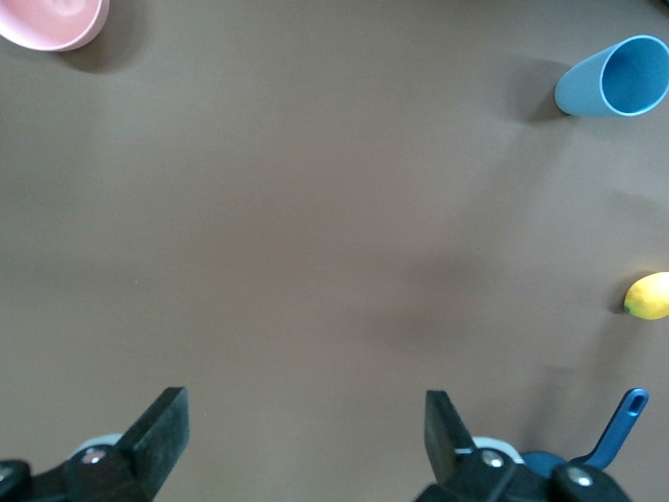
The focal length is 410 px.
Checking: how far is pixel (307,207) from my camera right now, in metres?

0.531

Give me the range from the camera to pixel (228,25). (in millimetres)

477

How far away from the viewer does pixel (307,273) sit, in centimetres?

55.3

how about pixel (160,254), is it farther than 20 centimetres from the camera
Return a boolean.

true

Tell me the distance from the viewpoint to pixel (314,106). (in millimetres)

503

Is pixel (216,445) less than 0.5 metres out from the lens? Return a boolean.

false

